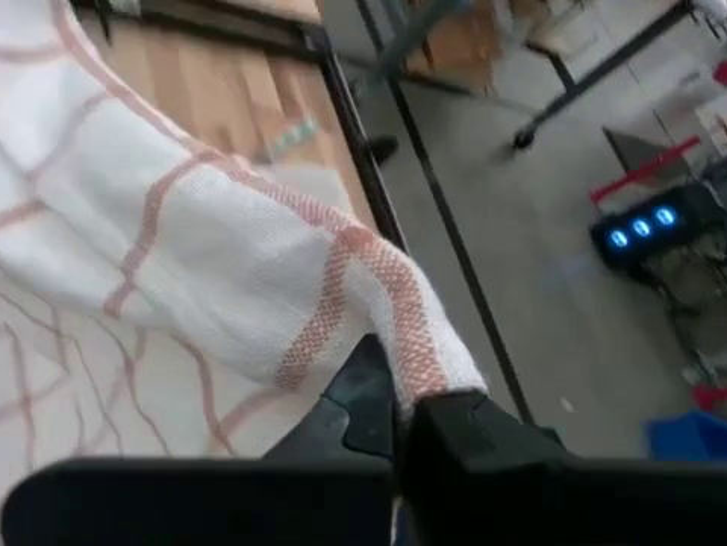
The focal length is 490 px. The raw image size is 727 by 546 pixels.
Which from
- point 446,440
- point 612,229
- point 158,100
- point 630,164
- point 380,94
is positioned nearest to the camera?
point 446,440

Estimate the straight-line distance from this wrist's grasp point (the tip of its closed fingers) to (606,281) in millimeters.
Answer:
2849

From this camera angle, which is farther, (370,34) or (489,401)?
(370,34)

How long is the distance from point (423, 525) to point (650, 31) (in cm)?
260.0

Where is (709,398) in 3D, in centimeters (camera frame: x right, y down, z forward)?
(187.3, 67.7, 269.3)

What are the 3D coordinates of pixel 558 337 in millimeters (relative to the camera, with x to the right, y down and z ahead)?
(863, 286, 2200)

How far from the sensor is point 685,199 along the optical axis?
2.501 meters

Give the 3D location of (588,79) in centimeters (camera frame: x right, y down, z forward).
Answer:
(107.6, -92.7, 235.6)

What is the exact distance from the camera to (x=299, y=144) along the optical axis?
2.183 feet

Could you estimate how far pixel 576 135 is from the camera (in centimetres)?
316.9

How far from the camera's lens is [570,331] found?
2273mm

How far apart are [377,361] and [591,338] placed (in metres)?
2.523

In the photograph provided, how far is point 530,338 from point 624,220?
1119 mm

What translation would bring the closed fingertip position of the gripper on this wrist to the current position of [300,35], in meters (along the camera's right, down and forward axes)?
(-0.105, -0.386, 0.640)

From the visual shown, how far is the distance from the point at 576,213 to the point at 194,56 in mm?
2555

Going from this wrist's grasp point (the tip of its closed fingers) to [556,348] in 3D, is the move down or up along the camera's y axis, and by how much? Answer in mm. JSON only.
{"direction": "down", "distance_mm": 309}

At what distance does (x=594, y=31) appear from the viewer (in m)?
2.558

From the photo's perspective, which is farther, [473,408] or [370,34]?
[370,34]

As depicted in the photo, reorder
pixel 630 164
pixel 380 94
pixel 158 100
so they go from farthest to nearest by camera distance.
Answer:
pixel 630 164 > pixel 380 94 > pixel 158 100

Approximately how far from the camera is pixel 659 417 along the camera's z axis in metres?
2.410

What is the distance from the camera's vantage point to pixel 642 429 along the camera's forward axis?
2285 millimetres

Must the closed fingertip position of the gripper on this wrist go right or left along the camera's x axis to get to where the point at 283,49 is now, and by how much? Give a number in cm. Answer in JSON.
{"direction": "left", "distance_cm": 12.4}

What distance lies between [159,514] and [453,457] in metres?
0.038

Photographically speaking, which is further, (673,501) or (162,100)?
(162,100)

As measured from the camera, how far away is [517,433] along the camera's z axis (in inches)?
2.47

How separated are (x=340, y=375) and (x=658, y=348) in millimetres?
3075

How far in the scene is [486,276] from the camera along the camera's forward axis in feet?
6.843
